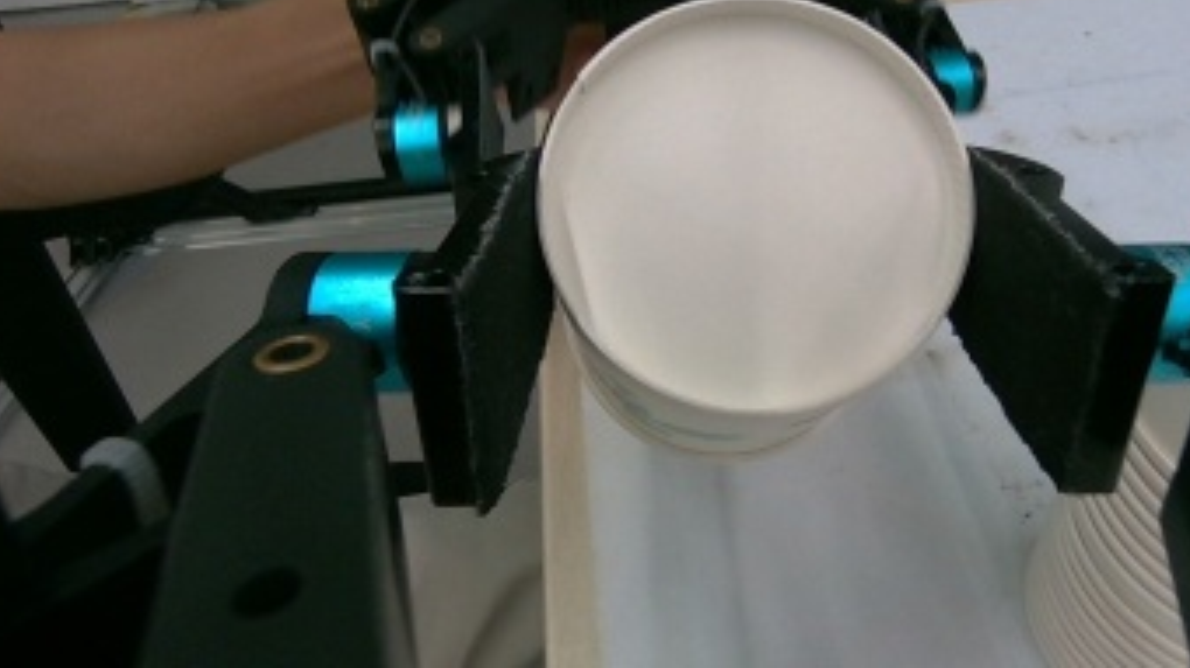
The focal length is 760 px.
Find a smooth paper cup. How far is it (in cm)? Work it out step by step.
Location: (757, 183)
Endpoints: (687, 4), (824, 415)
Size in pixels = √((824 - 687)² + (415 - 4)²) = 433 px
True size ≈ 5.4 cm
Distance from the camera = focal length · true size / size in pixels = 760 · 5.4 / 433 = 9.5 cm
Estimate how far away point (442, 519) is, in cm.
40.7
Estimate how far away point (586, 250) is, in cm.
9.7
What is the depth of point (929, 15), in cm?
17.7
